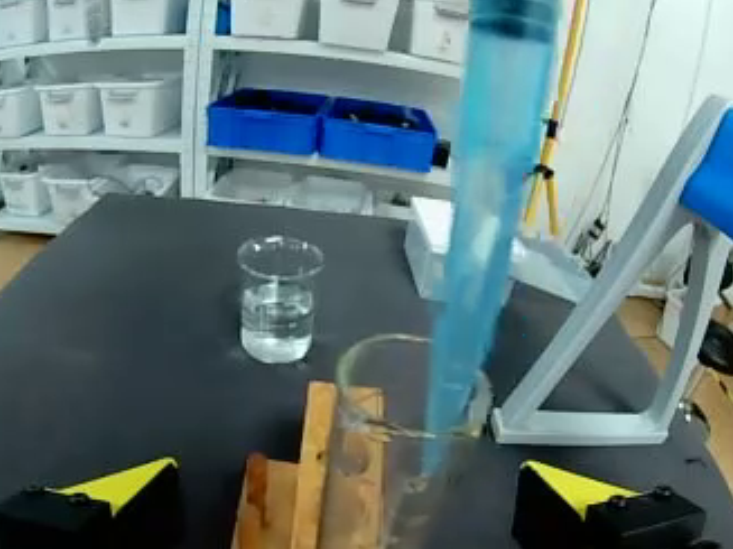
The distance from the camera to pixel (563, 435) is 13 in.
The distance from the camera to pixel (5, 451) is 9 in.
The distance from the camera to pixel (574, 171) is 90 in.
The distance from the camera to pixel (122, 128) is 66 in.
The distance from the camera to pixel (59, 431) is 10 in.
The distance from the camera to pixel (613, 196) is 93 in.
